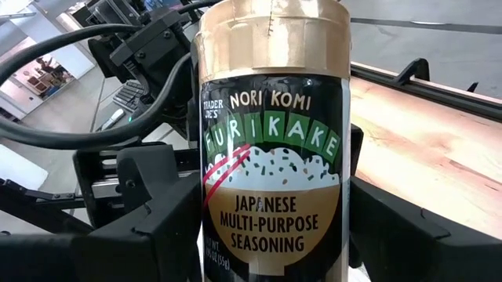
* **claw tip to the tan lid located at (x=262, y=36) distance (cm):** 6
